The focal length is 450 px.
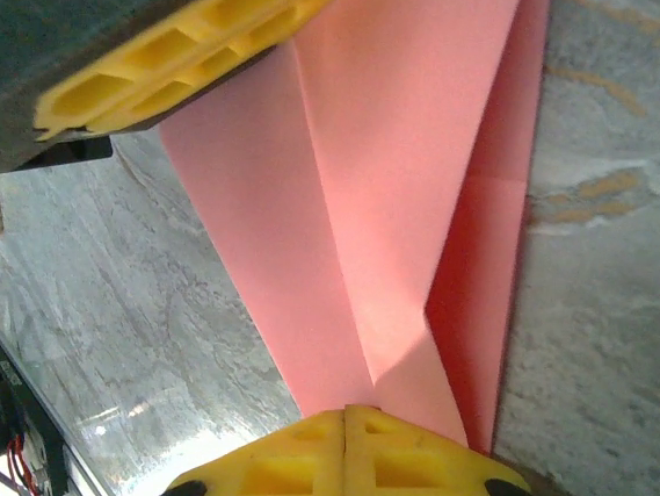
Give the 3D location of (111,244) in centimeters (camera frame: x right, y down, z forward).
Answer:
(-8.5, -0.1, 17.7)

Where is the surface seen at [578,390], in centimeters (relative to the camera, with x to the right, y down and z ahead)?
(3.6, 2.1, 6.4)

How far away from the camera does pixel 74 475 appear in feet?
0.990

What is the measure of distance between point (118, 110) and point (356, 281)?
0.160 ft

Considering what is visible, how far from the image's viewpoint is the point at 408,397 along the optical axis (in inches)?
3.15

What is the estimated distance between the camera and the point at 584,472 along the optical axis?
6.5cm

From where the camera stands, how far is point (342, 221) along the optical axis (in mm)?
83

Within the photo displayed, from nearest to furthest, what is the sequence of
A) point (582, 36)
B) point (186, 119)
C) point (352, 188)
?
point (582, 36) → point (352, 188) → point (186, 119)

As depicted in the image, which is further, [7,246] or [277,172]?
[7,246]

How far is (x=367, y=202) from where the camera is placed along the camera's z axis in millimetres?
78

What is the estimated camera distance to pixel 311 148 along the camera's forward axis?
0.282 ft

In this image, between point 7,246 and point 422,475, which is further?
point 7,246

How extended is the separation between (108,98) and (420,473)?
0.072 m

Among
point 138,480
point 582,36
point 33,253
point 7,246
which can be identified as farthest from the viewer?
point 7,246

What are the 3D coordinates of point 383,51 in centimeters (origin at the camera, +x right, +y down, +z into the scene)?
(0.8, -3.0, 7.0)

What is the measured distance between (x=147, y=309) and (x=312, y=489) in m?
0.121

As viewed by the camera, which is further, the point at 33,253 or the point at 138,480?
the point at 33,253

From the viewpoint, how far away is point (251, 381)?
0.125 m

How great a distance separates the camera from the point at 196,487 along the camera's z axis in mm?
62

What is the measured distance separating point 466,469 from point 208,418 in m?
0.105

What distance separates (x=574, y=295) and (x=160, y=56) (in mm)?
65

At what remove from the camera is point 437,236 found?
70mm
